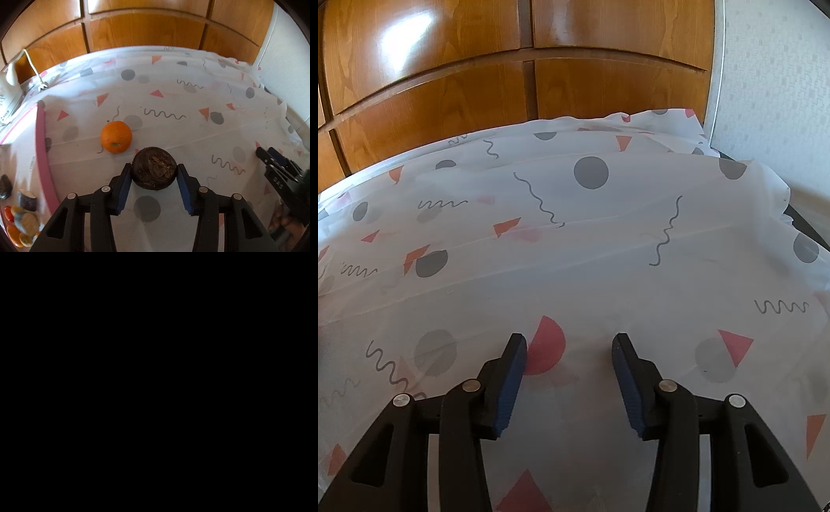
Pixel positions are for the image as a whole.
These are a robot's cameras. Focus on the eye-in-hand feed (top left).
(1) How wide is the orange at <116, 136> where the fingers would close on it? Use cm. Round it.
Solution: 4 cm
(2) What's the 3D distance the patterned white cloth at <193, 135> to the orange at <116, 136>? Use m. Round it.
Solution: 0.11 m
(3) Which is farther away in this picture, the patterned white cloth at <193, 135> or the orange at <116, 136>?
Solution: the patterned white cloth
